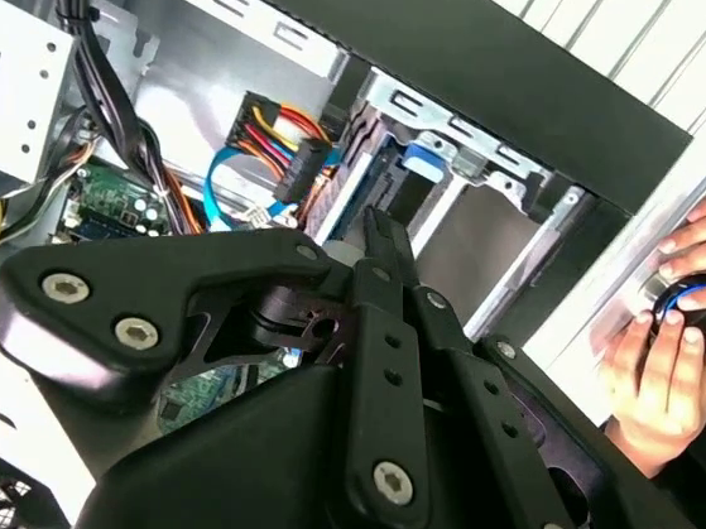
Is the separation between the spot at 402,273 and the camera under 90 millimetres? No.
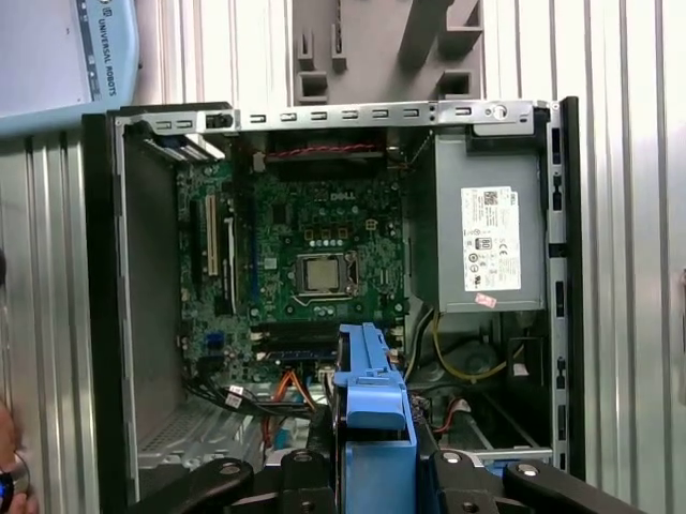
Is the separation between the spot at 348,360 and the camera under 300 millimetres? Yes.
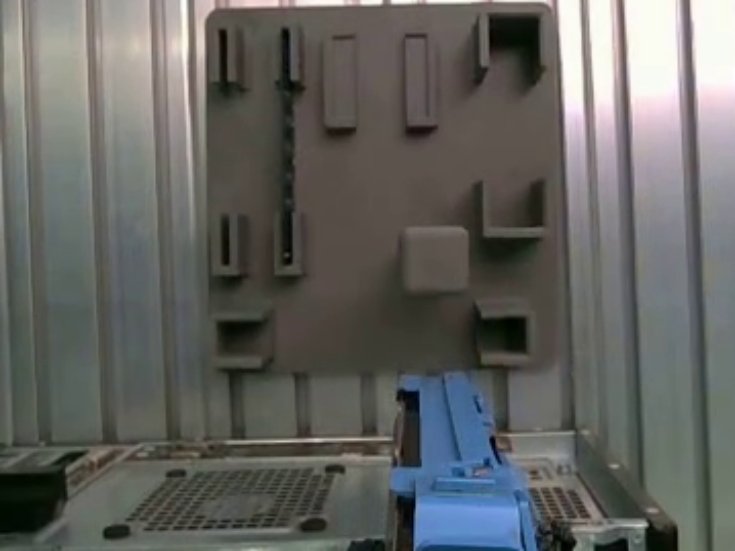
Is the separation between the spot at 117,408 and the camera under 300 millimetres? No.
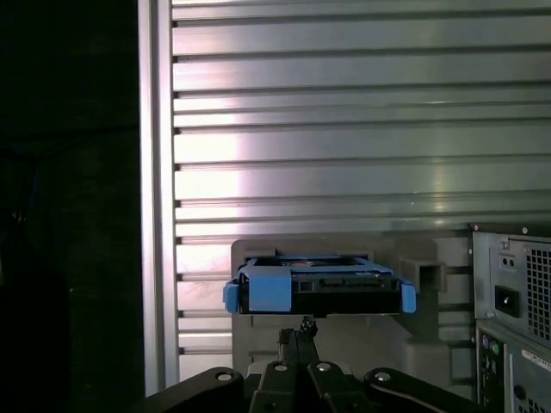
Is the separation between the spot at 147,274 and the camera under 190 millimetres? No.
